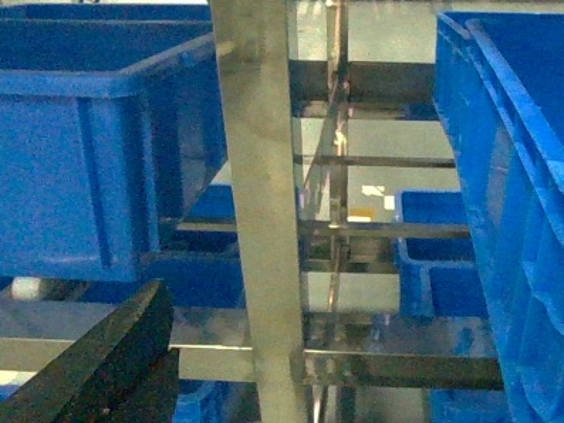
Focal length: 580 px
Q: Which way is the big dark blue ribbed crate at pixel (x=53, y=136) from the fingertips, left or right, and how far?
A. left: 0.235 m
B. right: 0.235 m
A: A
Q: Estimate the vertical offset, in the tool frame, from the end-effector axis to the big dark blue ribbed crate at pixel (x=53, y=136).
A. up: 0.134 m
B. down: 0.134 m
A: B
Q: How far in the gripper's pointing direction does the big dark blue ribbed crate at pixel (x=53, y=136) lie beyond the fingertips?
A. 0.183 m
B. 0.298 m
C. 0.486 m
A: B
